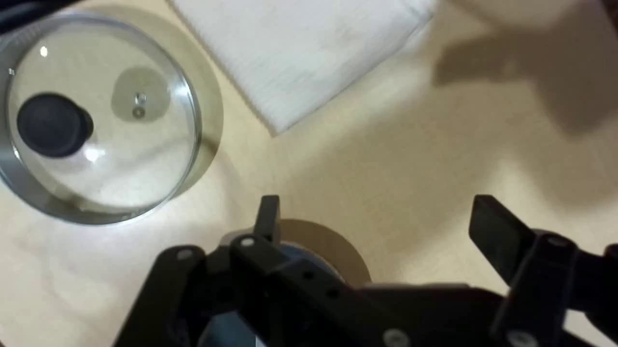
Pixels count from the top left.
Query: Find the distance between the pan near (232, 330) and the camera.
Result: 15.7 in
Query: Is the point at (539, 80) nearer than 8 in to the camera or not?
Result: no
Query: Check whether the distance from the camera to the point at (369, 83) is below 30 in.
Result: yes
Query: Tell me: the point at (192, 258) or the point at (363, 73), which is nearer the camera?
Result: the point at (192, 258)
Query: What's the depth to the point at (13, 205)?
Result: 15.0 in
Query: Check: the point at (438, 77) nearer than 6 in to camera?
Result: no
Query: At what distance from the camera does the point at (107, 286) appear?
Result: 15.6 in
